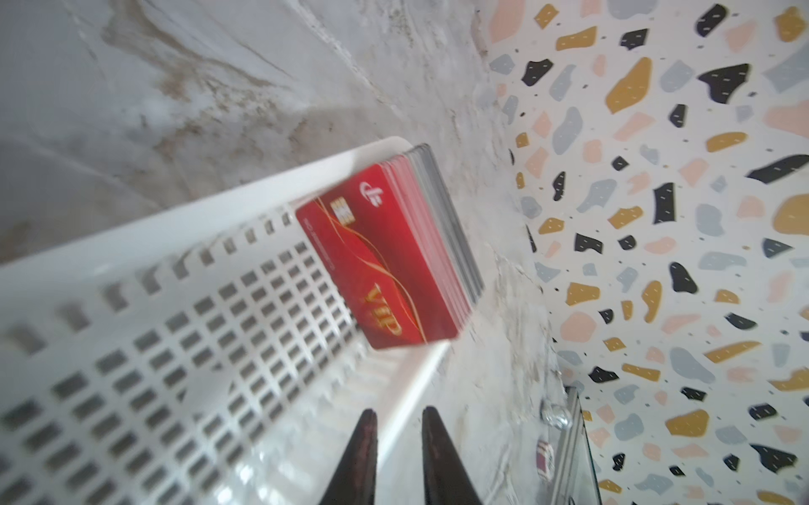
The three-part move needed to put the fingertips on the white slotted basket at (x=192, y=372) is 0.074 meters left, 0.009 meters up and 0.012 meters forward.
The left-right offset of the red VIP credit card at (x=355, y=221) with respect to the end effector is 0.020 meters left.
Projected onto the approach axis, the distance from the fingertips to the red VIP credit card at (x=355, y=221) comes to 0.061 meters.
